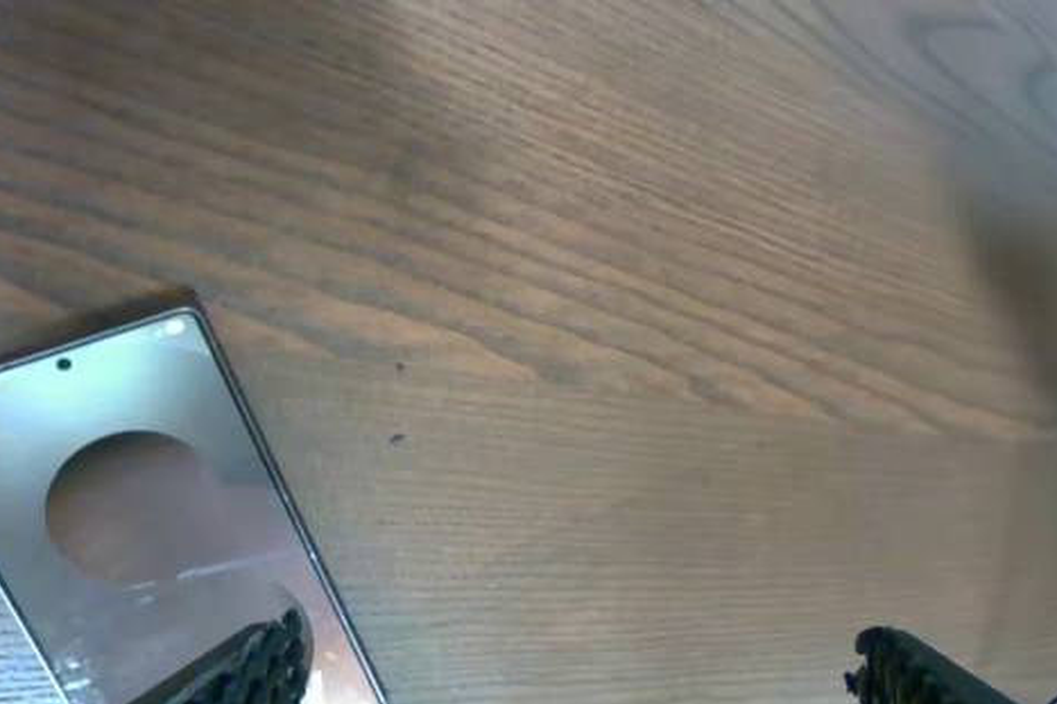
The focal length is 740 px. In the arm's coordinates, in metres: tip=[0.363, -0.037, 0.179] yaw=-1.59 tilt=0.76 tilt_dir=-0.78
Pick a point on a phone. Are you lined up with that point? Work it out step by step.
Phone: pixel (91, 444)
Going straight down, the gripper lands at: (298, 537)
Offset right in the image ≈ -0.058 m
Offset up in the image ≈ 0.029 m
Image right, in the arm's axes = (cos(yaw), sin(yaw)) = (cos(-1.59), sin(-1.59)) = (-0.019, -1.000)
Image up, in the arm's axes = (-sin(yaw), cos(yaw)) = (1.000, -0.019)
Move = offset right · image right + offset up · image up = -0.058 · (-0.019, -1.000) + 0.029 · (1.000, -0.019) = (0.030, 0.057) m
Target = tip + move = (0.363, -0.037) + (0.030, 0.057) = (0.393, 0.020) m
Distance to move = √(0.030² + 0.057²) = 0.064 m
Lined up (within 0.02 m)? 0.064 ≥ 0.02, so no
